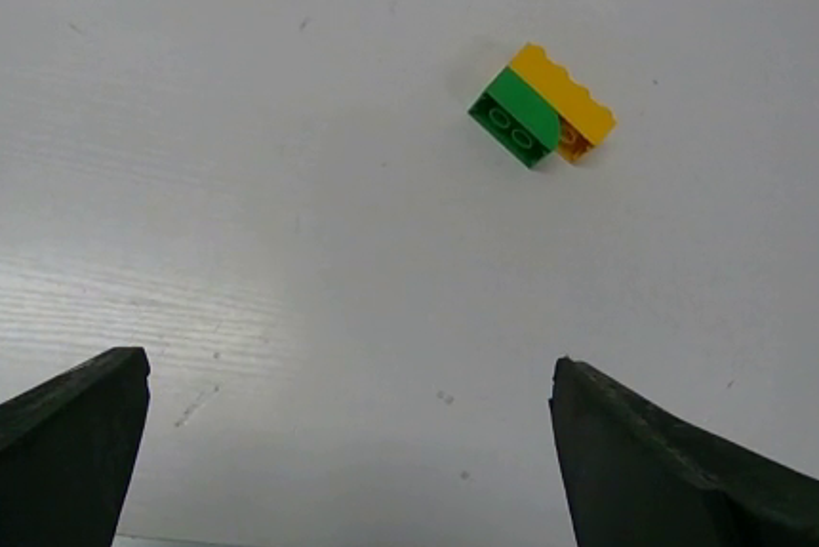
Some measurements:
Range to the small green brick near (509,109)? Around 38 cm
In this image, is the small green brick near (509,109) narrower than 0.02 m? No
